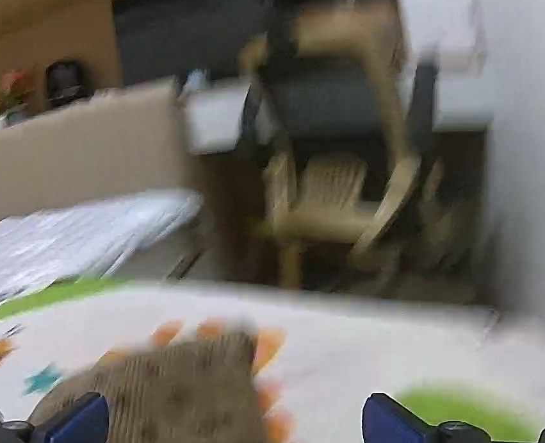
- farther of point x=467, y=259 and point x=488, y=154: point x=467, y=259
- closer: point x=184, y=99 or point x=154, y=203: point x=154, y=203
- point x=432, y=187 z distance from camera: 1.14 m
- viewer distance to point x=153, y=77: 1.77 m
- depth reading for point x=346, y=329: 0.44 m
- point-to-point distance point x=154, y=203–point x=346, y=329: 0.91 m
